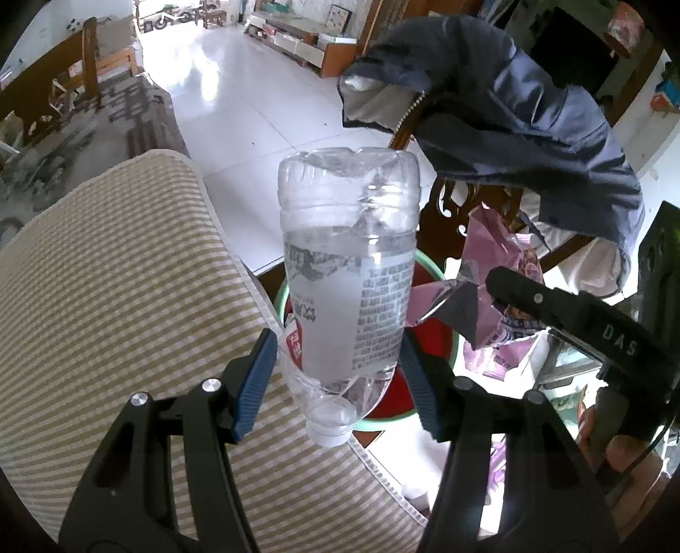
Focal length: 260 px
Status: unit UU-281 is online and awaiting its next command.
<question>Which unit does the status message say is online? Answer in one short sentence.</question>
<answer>The unit that is online is UU-281.</answer>
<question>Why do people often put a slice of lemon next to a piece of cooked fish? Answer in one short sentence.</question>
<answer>Its sour juice brightens the flavour of the fish.</answer>
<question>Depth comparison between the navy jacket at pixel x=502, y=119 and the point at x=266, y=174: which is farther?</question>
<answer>point at x=266, y=174</answer>
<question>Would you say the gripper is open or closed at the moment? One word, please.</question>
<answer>Open</answer>
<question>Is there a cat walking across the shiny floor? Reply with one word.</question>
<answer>No</answer>
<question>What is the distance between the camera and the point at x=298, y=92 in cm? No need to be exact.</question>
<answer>171</answer>
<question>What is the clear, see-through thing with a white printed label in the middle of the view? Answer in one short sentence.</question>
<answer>It is a plastic bottle held upside down.</answer>
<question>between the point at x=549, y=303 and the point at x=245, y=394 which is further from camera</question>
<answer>point at x=549, y=303</answer>
